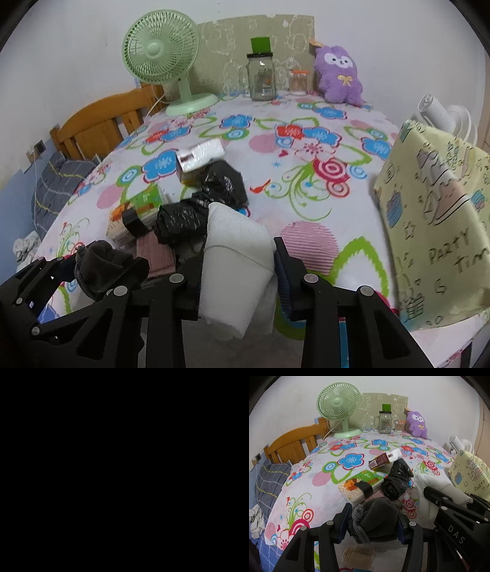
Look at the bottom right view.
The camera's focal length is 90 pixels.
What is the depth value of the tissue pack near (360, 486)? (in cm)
Roughly 15.0 cm

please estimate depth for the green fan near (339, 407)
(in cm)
Roughly 30.5 cm

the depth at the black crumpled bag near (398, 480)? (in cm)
Roughly 15.8 cm

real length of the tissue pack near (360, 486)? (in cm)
Roughly 7.0 cm

